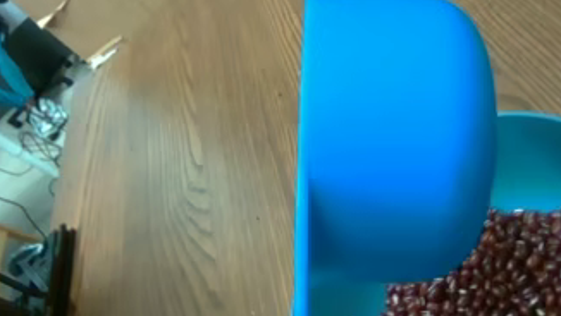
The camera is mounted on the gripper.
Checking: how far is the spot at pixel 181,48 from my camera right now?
820 mm
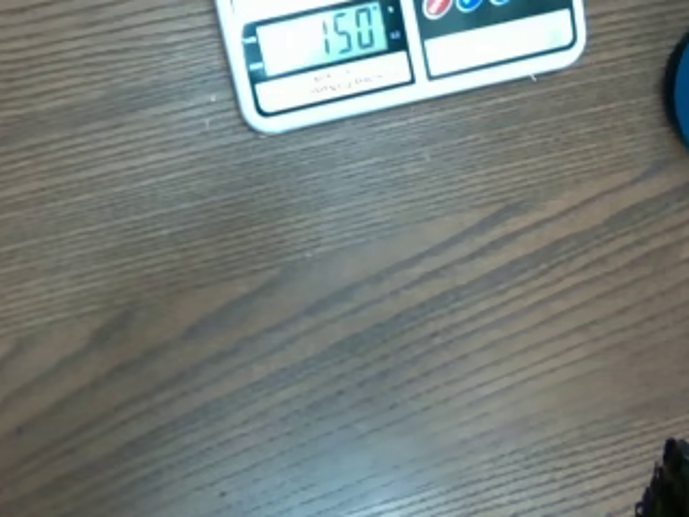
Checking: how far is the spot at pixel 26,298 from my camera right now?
301 mm
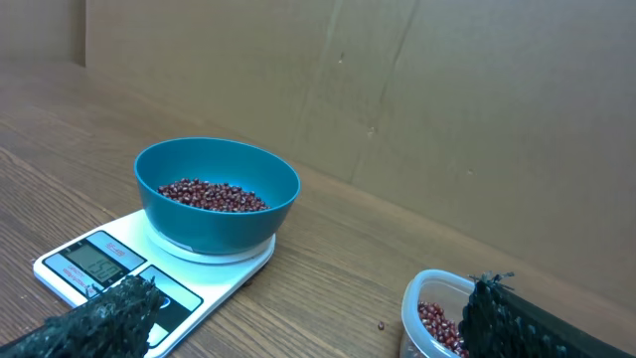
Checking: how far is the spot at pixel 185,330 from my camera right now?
261 mm
